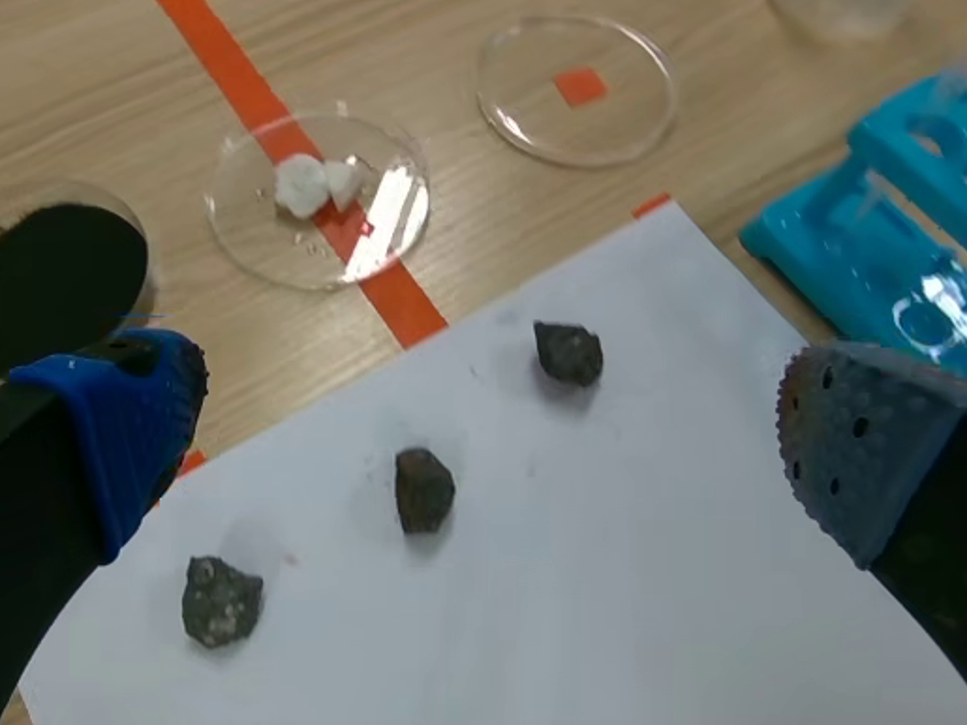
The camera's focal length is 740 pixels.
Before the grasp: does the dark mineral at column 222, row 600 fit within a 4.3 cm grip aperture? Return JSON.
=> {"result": true}
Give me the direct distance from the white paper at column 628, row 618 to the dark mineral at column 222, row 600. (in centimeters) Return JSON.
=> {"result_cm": 12.8}
